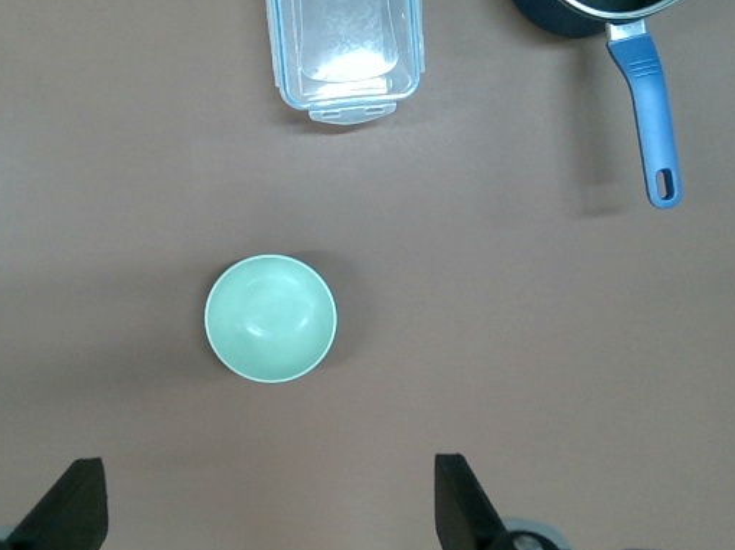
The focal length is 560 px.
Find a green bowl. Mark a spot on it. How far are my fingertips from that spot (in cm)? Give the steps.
Where the fingertips would meet: at (270, 465), depth: about 16.4 cm
Green bowl: at (270, 310), depth: about 61.4 cm
Forward = object depth - fingertip depth = 61.4 - 16.4 = 45.0 cm
Right of the fingertips: about -3.0 cm
Down from the fingertips: about -0.8 cm
Straight-line distance = sqrt(forward^2 + right^2 + down^2) = sqrt(45.0^2 + (-3.0)^2 + (-0.8)^2) = 45.1 cm
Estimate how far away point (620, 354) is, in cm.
62.3
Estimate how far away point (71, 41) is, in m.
0.571
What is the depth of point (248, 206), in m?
0.599
